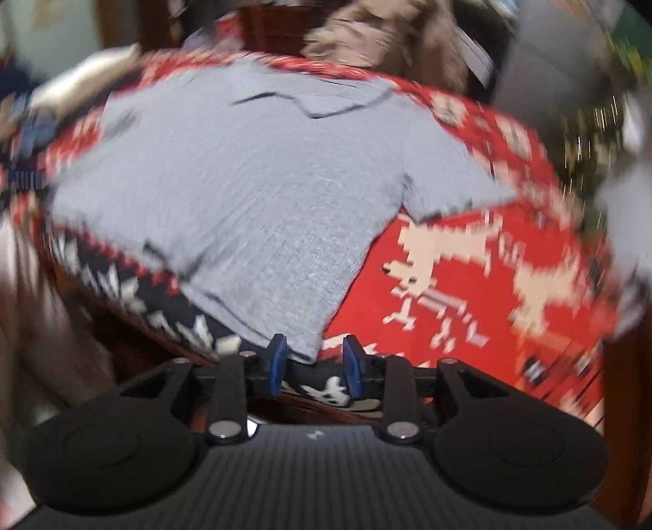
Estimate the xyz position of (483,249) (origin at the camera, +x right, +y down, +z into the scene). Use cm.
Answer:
(15.8, -1.8, 25.5)

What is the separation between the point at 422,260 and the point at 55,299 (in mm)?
539

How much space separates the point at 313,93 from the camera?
1.312 feet

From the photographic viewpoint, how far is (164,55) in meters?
0.58

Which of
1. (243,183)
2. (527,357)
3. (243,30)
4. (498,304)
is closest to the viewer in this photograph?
(527,357)

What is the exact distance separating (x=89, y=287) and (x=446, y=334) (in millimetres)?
312

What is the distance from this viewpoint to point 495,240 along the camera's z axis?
26.4 cm

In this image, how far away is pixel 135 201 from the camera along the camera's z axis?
10.20 inches

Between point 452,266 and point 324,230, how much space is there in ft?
0.37

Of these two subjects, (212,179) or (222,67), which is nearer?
(212,179)

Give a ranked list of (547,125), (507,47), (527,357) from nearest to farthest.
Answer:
(527,357) < (507,47) < (547,125)

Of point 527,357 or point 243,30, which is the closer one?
point 527,357

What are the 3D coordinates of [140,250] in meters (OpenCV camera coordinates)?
(-0.148, -0.016, 0.227)

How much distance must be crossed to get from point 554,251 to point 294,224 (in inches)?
11.33

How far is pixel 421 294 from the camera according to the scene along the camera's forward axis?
222 millimetres

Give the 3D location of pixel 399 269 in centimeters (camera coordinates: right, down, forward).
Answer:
(6.7, 0.1, 23.5)

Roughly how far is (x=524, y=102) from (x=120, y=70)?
63.98 inches

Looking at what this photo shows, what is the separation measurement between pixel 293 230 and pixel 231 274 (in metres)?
0.06

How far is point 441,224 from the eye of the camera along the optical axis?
0.27 metres

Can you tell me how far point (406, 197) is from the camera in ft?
0.90

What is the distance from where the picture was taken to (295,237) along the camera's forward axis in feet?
0.80

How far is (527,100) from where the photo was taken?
105.3 centimetres

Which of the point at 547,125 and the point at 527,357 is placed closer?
the point at 527,357
